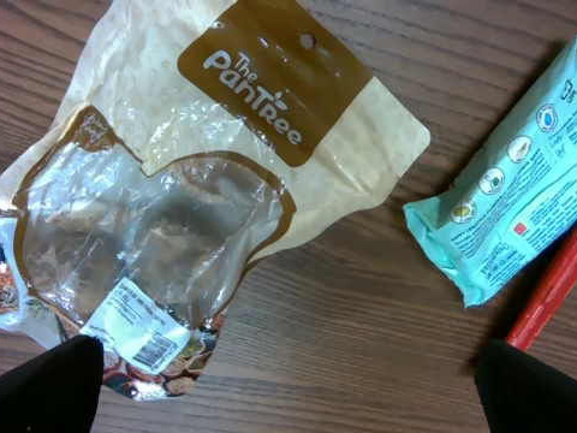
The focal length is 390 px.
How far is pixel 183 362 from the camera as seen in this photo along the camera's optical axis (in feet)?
0.71

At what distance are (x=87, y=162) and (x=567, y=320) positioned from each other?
0.30m

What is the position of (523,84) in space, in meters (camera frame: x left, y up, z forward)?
(-0.122, 0.068, 0.199)

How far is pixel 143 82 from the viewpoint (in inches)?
6.70

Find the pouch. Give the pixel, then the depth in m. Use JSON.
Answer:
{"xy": [188, 181], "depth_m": 0.186}

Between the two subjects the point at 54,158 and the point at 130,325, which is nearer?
the point at 54,158

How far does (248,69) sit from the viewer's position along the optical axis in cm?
17.0

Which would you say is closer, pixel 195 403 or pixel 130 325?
pixel 130 325

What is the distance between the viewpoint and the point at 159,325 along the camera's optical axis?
20.3 centimetres

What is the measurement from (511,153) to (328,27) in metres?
0.10

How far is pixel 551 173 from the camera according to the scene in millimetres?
192

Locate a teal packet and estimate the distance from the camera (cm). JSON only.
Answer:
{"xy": [524, 191], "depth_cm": 19.3}

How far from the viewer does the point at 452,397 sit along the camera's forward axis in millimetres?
263

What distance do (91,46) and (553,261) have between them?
25.8 centimetres

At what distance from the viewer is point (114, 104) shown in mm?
178

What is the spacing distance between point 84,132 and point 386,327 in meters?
0.20

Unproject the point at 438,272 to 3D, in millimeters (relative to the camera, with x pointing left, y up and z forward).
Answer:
(-90, -33, 232)

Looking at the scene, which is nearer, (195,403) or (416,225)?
(416,225)

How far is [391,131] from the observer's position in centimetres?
19.5
